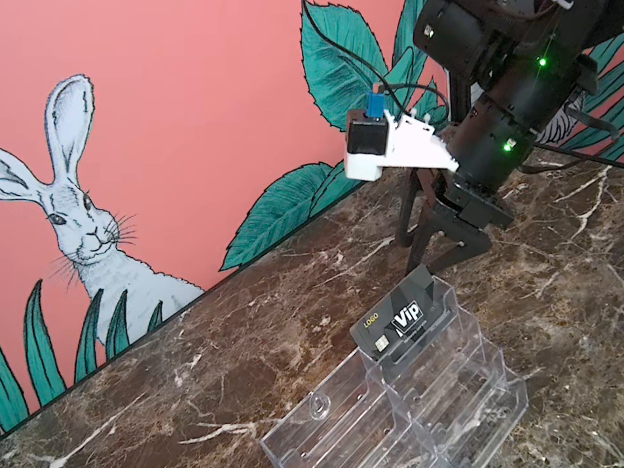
Operator: Range to the spot at pixel x=274, y=211?
Robot: ~0.698 meters
Operator: Work out how far the spot at pixel x=306, y=260 is from the camera's viewpoint.
Robot: ~0.620 meters
Operator: Find which of the spot at pixel x=64, y=135 and the spot at pixel x=315, y=108 lies farther from the camera.
Robot: the spot at pixel x=315, y=108
Operator: What's the z-distance of the spot at pixel x=57, y=57 from the camera?
Robot: ~0.491 meters
